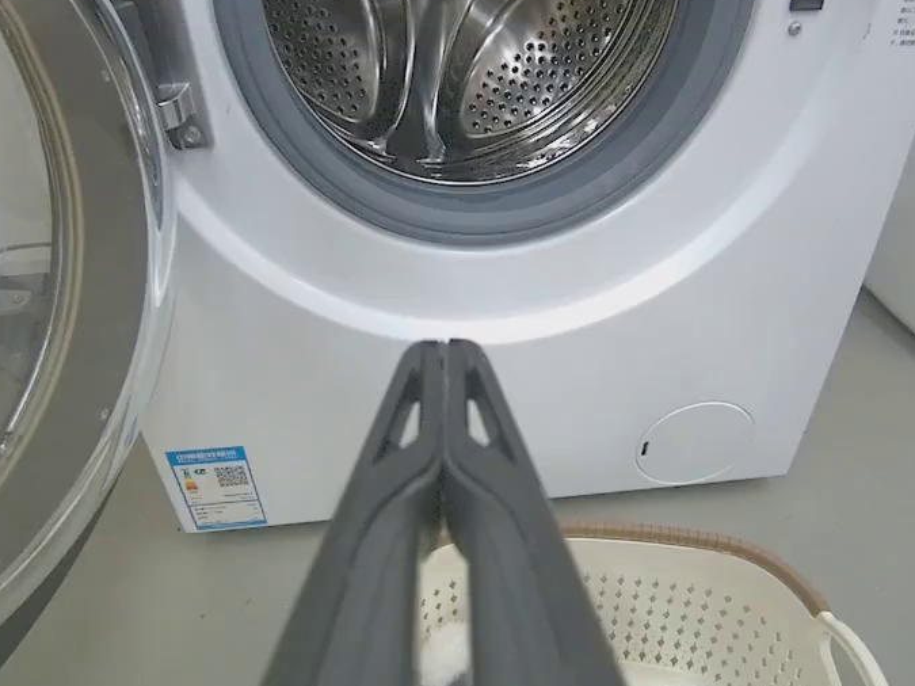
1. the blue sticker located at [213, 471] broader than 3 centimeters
yes
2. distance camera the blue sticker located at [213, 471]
around 59.5 centimeters
